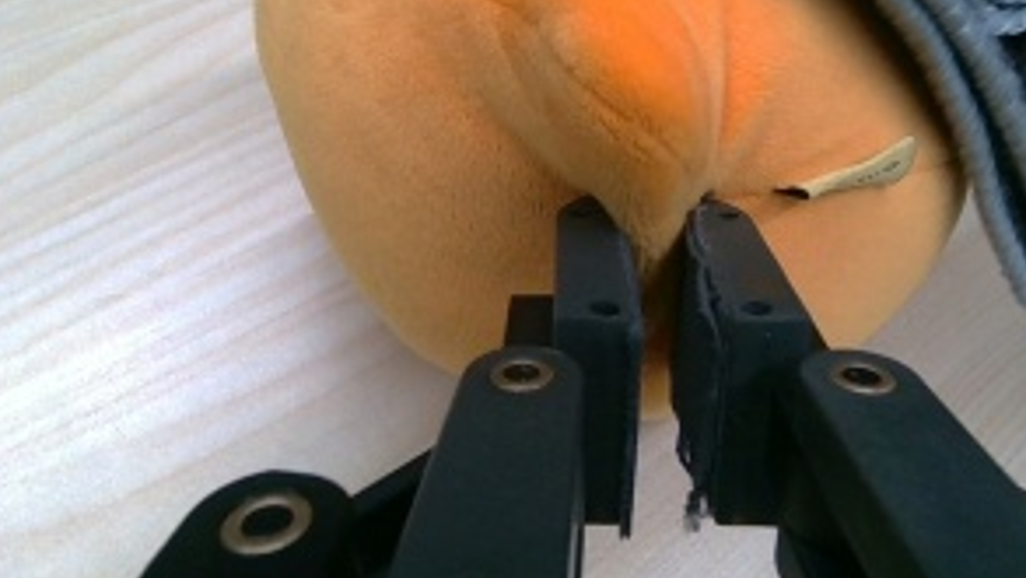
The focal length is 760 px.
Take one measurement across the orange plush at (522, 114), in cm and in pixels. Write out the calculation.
Actual span ≈ 9.2 cm
Edge pixels: (307, 187), (865, 0)
Span in pixels = √((865 - 307)² + (187 - 0)²) = 589 px
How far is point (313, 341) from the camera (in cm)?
17.5
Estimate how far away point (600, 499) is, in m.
0.08
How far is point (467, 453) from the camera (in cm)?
6.2
